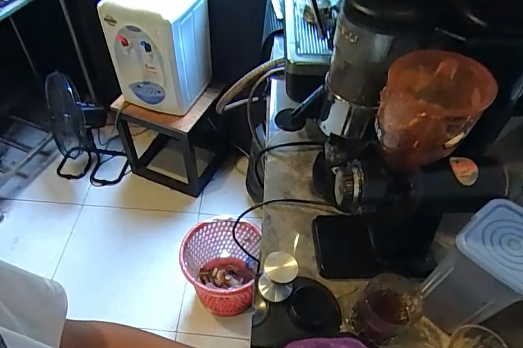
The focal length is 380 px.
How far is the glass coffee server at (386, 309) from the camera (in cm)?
56.6
